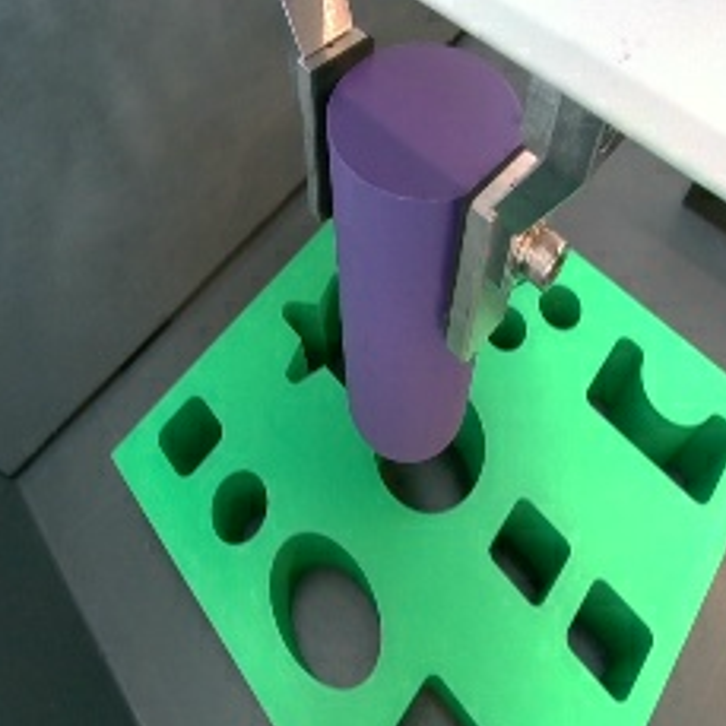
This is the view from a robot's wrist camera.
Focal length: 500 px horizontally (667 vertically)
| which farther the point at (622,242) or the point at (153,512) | point at (622,242) |
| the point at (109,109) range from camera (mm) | 299 |
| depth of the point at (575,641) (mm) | 244 |
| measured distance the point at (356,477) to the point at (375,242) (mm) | 123 |
